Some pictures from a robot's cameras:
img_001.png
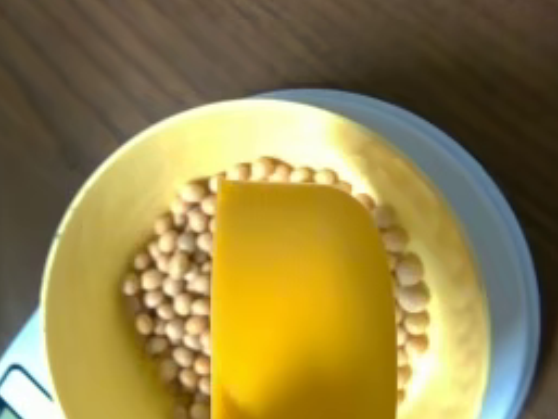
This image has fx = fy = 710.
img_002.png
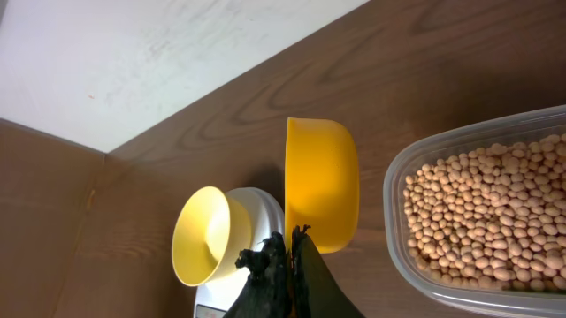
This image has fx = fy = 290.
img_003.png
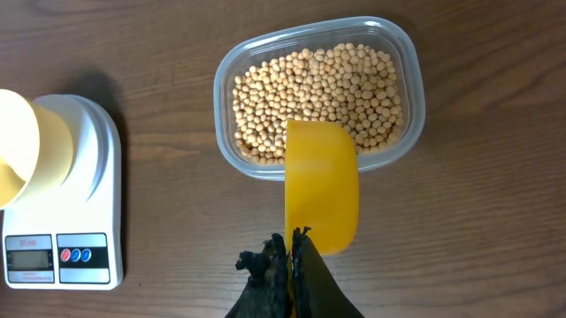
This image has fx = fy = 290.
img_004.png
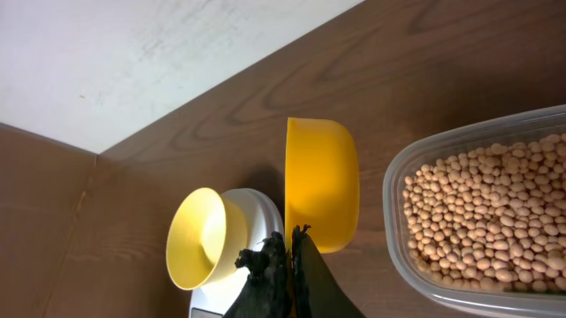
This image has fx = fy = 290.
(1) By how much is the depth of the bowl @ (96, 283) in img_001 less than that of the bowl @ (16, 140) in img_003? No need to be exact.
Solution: 99 millimeters.
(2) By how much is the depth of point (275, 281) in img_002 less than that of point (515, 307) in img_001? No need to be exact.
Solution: 140 millimeters.
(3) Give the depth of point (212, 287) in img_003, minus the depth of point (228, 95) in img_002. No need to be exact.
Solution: -295 millimeters.
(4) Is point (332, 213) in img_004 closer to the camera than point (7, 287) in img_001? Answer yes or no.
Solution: Yes.
